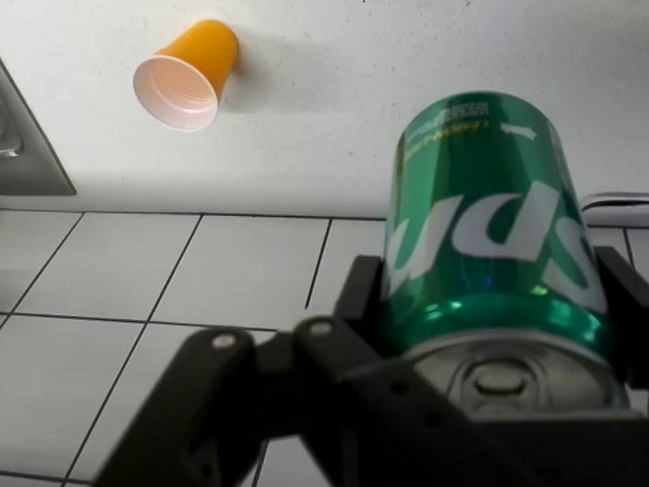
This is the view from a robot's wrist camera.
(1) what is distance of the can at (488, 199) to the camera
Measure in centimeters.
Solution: The can at (488, 199) lies at roughly 14.0 cm from the camera.
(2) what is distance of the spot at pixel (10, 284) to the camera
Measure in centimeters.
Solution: The spot at pixel (10, 284) lies at roughly 88.3 cm from the camera.
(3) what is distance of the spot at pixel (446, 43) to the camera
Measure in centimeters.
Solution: The spot at pixel (446, 43) lies at roughly 62.9 cm from the camera.
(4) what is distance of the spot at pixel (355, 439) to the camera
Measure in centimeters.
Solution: The spot at pixel (355, 439) lies at roughly 10.7 cm from the camera.
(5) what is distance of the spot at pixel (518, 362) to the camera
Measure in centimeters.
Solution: The spot at pixel (518, 362) lies at roughly 11.8 cm from the camera.
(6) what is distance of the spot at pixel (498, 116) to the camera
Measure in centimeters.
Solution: The spot at pixel (498, 116) lies at roughly 16.6 cm from the camera.
